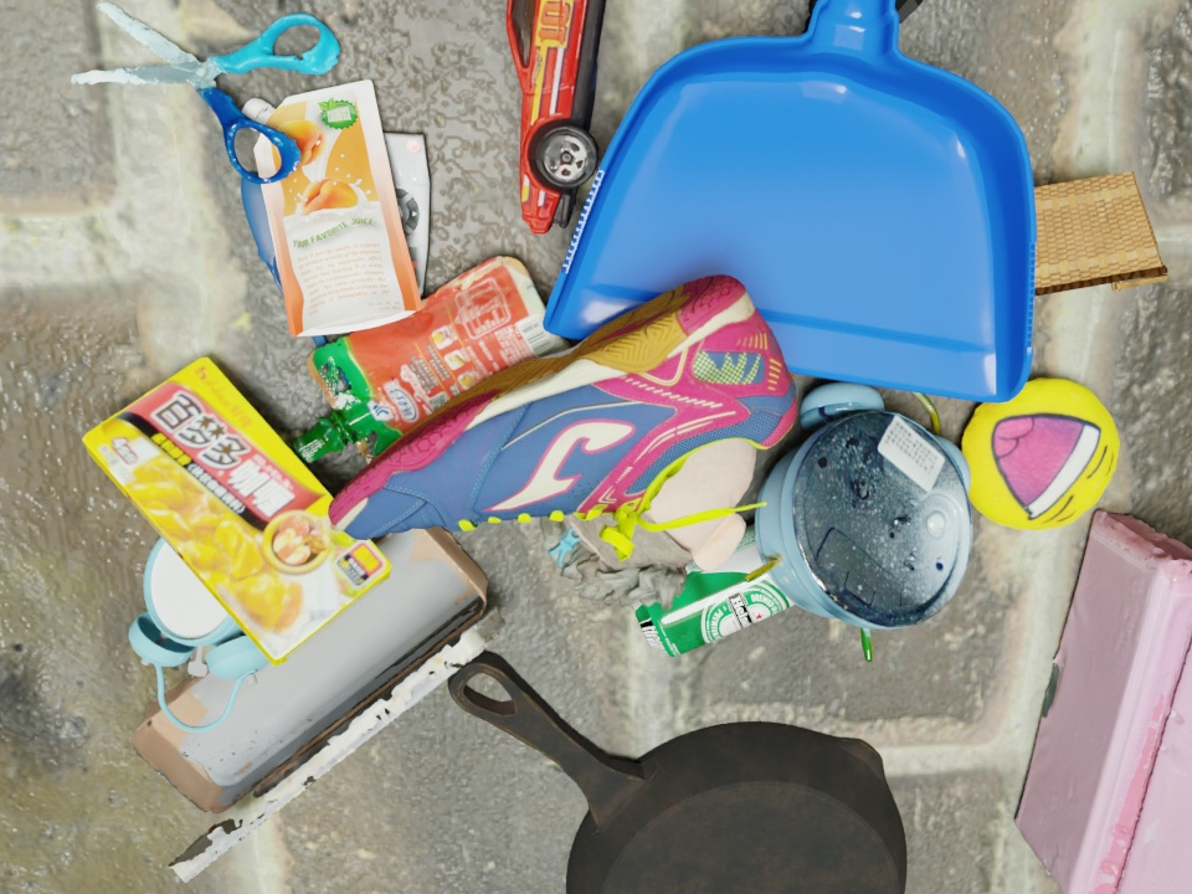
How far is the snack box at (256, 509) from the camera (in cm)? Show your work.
Edges: (141, 396), (334, 618)
Physical span ≈ 15.2 cm
Span in the image = √((334 − 141)² + (618 − 396)²) = 294 px
Focal length ≈ 1140 px
Depth = focal length × physical span ÷ span in the image = 1140 × 15.2 ÷ 294 = 58.9 cm
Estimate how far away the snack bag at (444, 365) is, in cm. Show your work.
Edges: (294, 440), (544, 309)
Physical span ≈ 15.1 cm
Span in the image = √((544 − 294)² + (440 − 309)²) = 282 px
Depth = focal length × physical span ÷ span in the image = 1140 × 15.1 ÷ 282 = 61.0 cm
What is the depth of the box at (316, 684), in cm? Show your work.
Edges: (168, 865), (492, 609)
Physical span ≈ 23.3 cm
Span in the image = √((492 − 168)² + (865 − 609)²) = 413 px
Depth = focal length × physical span ÷ span in the image = 1140 × 23.3 ÷ 413 = 64.3 cm
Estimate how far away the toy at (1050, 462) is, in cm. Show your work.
Edges: (960, 446), (1120, 446)
Physical span ≈ 9.4 cm
Span in the image = 1120 − 960 = 160 px
Depth = focal length × physical span ÷ span in the image = 1140 × 9.4 ÷ 160 = 67.0 cm
